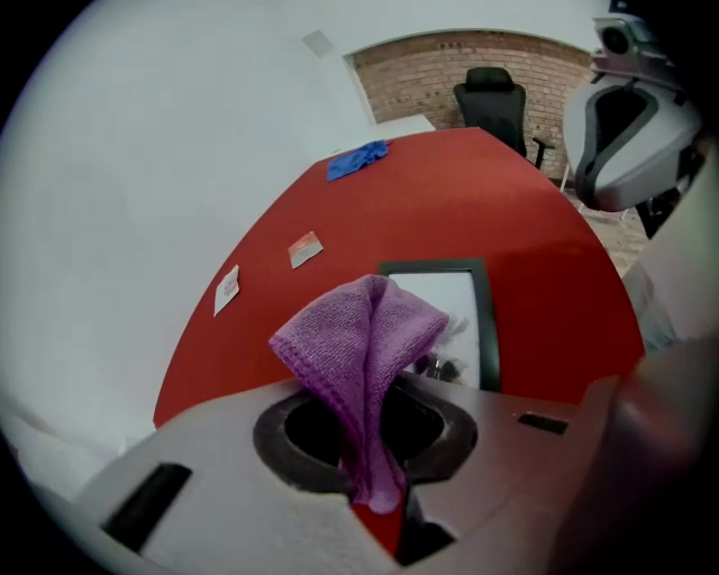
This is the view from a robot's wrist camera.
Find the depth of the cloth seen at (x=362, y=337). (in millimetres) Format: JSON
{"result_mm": 90}
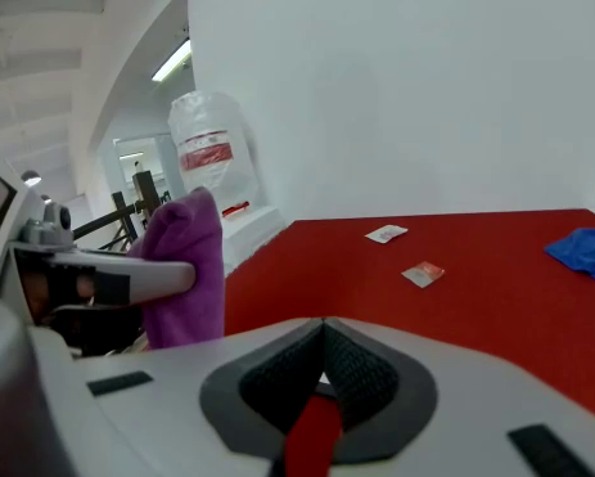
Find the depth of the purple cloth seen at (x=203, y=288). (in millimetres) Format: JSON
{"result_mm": 150}
